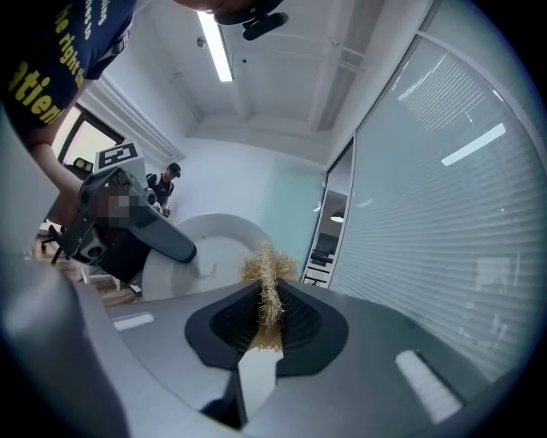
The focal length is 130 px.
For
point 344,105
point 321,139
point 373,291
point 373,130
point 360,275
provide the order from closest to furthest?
point 373,291
point 360,275
point 373,130
point 344,105
point 321,139

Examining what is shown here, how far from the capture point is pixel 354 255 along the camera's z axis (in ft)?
2.352

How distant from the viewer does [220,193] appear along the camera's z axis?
2062mm

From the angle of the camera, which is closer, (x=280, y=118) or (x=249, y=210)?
(x=249, y=210)

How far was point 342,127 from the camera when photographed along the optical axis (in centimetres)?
158.2

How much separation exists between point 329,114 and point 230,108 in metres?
2.090

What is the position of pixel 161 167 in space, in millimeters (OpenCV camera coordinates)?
(-2381, -1046, 2172)

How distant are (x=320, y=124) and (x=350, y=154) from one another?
141.6 centimetres

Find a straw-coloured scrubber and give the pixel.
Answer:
(266,273)

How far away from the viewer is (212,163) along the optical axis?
2170 mm

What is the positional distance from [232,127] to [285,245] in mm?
2626

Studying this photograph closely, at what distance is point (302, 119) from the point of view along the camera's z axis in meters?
2.319

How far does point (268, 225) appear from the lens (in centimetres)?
193.9

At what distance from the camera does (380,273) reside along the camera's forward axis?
457mm

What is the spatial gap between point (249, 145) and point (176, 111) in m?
1.816

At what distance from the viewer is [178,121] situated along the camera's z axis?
2.019m

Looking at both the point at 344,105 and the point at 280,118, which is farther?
the point at 280,118

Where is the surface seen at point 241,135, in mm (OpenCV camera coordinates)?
(-638, -1632, 2341)
